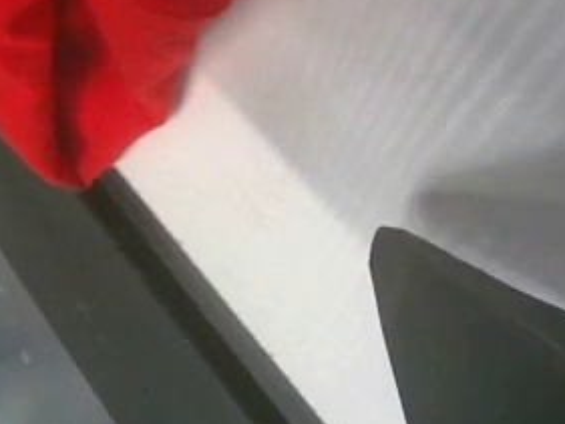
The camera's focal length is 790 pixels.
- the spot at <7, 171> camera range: 34.8 cm.
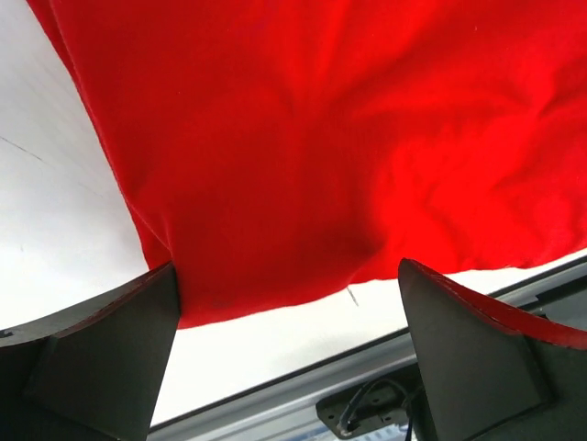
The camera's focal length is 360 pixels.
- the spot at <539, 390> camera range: 6.2 cm.
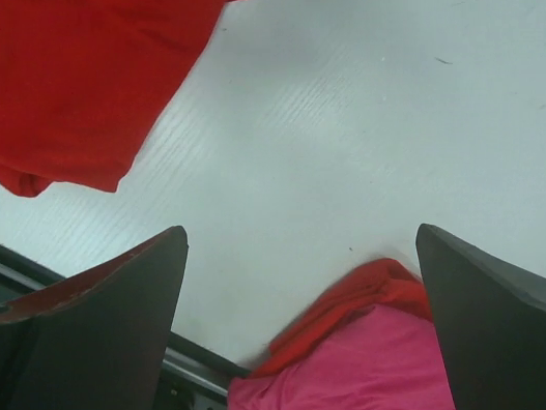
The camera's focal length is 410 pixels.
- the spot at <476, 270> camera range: 10.0 cm.
